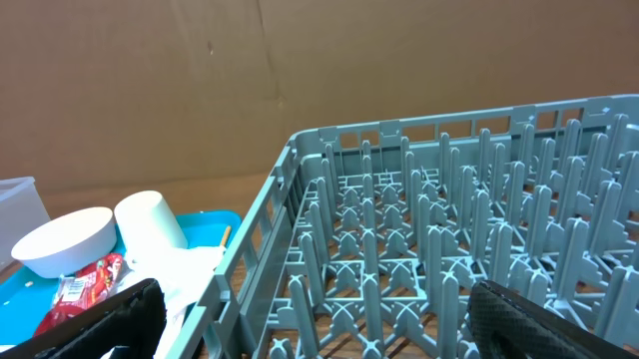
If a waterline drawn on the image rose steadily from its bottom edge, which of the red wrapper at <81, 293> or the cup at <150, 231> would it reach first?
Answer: The red wrapper.
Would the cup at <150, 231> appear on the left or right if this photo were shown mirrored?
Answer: Right.
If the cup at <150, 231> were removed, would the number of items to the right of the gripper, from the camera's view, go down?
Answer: No.
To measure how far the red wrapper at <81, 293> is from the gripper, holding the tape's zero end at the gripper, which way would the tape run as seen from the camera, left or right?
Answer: Left.
